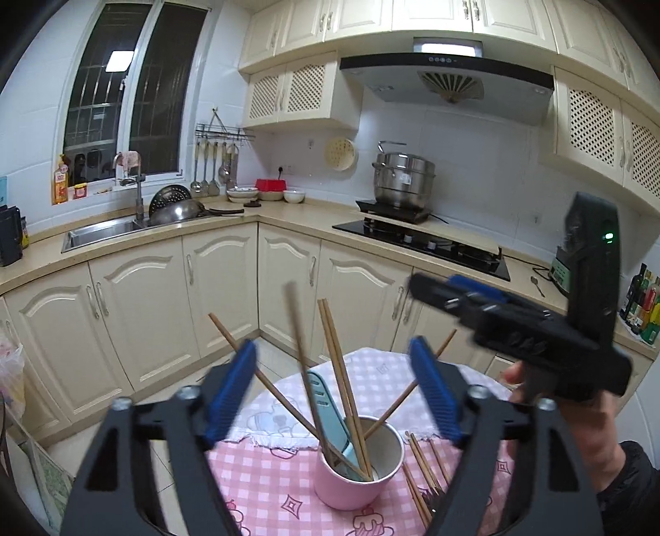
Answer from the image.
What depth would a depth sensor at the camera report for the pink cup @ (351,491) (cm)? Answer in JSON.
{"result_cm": 16.6}
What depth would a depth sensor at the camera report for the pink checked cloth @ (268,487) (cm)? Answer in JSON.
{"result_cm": 21.7}
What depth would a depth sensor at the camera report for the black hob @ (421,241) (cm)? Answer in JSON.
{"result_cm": 95.0}
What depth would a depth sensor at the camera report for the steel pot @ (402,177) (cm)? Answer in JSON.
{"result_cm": 99.4}
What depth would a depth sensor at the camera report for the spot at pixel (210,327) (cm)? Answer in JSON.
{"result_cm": 119.5}
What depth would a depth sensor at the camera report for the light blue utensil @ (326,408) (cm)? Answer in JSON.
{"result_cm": 21.1}
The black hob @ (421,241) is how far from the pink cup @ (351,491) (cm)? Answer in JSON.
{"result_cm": 91.1}
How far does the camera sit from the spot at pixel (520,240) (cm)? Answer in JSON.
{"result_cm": 106.0}
